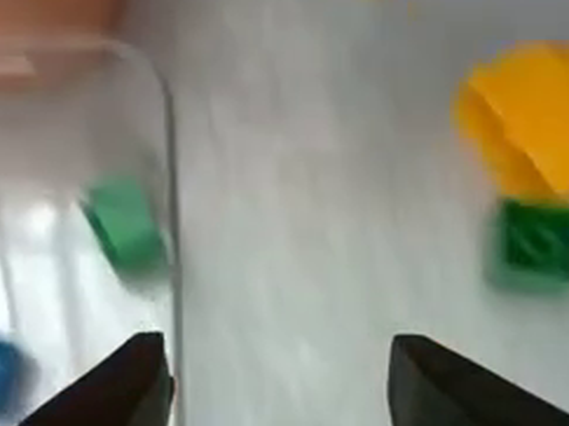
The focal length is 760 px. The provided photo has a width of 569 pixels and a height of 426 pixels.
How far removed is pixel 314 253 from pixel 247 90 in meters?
0.086

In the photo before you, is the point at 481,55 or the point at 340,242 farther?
the point at 481,55

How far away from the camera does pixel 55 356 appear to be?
1.012 ft

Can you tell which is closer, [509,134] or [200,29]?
[509,134]

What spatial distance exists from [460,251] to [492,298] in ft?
0.078

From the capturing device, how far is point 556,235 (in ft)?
1.044

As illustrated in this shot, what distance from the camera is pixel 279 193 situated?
341 mm

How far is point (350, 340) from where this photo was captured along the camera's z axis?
1.043ft

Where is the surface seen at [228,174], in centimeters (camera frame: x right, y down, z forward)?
(-2.7, -1.7, 34.3)

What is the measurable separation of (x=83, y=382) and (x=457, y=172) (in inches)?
11.16

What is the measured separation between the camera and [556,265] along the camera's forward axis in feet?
1.032

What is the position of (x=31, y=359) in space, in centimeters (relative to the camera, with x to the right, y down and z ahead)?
(-10.7, 6.2, 30.7)

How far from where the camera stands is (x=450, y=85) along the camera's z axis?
364 millimetres

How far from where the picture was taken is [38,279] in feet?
1.051

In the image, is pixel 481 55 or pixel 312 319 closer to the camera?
pixel 312 319

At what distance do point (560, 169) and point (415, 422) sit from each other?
24.2cm

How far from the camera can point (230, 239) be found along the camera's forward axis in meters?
0.332

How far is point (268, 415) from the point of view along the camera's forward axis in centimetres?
30.5

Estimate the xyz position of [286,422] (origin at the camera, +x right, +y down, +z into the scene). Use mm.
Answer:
(0, 84, 304)

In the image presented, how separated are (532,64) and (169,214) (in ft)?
0.544

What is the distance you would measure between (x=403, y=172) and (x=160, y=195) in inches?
4.28
